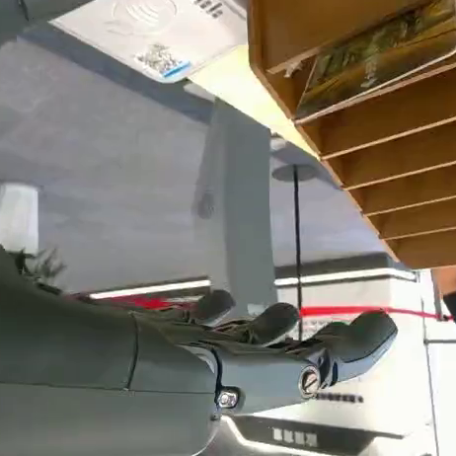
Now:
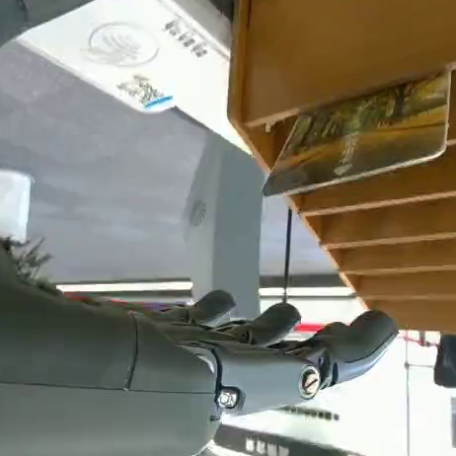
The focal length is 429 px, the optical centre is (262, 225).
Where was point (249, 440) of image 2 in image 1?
[276, 430]
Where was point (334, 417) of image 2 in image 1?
[357, 399]
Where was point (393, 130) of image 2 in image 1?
[409, 45]
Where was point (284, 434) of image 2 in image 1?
[311, 421]
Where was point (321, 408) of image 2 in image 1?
[343, 392]
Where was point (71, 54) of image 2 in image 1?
[96, 28]
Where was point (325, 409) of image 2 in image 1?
[348, 392]
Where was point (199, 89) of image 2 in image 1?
[215, 54]
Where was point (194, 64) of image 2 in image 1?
[211, 26]
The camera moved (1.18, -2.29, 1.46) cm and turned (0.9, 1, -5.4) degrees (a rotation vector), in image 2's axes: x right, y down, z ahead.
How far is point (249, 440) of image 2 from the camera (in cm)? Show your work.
In image 1: (276, 430)
Lens distortion: small
Without the rotation = (276, 430) rotated by (-0.9, -1, 5.4) degrees = (249, 438)
Disparity in y = 438 - 440 = -2 px, too small to triangulate
Depth ≈ 536.9 cm
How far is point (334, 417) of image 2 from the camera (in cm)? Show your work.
In image 1: (357, 399)
Lens distortion: small
Without the rotation = (357, 399) rotated by (-0.9, -1, 5.4) degrees = (333, 414)
Disparity in y = 414 - 417 = -3 px, too small to triangulate
Depth ≈ 492.0 cm
